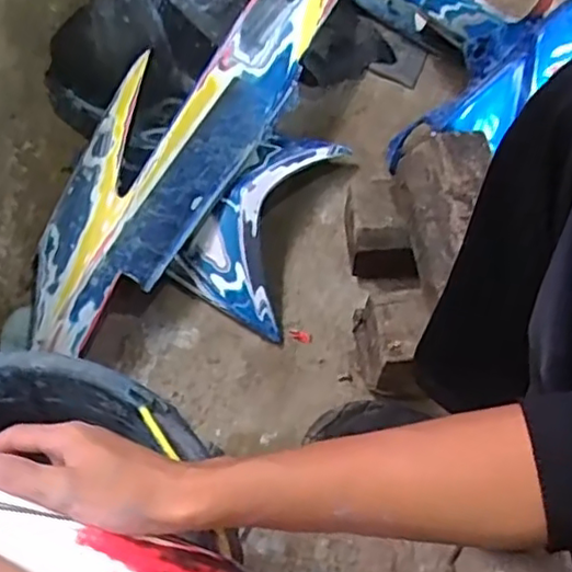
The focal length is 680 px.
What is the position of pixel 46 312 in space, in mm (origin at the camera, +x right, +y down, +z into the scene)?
(-242, 27, 683)

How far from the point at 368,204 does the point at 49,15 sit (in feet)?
1.792

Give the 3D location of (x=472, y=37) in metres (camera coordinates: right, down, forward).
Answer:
(0.235, -0.311, 0.865)

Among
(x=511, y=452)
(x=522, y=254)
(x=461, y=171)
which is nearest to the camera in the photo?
(x=511, y=452)

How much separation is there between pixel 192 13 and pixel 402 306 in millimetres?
453

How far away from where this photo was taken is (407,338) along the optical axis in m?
0.688

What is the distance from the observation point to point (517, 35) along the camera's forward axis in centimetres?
82.0

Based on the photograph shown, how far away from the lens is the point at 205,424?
0.726m

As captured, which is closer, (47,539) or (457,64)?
(47,539)

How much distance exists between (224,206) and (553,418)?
48.9 centimetres

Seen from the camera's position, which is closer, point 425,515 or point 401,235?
point 425,515

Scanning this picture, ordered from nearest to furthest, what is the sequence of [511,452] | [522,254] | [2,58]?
[511,452] → [522,254] → [2,58]

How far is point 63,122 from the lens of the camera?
0.883 m

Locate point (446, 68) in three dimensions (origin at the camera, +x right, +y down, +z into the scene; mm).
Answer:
(224, -303, 959)

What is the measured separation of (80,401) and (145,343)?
25.9 centimetres

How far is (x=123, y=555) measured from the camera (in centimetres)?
37.9

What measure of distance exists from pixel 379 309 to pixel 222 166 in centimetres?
24.2

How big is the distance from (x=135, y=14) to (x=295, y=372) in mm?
476

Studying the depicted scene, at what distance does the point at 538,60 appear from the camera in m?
0.747

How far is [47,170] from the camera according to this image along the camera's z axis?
856mm

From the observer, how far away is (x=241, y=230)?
0.769 m

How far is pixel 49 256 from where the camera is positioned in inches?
28.10

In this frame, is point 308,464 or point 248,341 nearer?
point 308,464
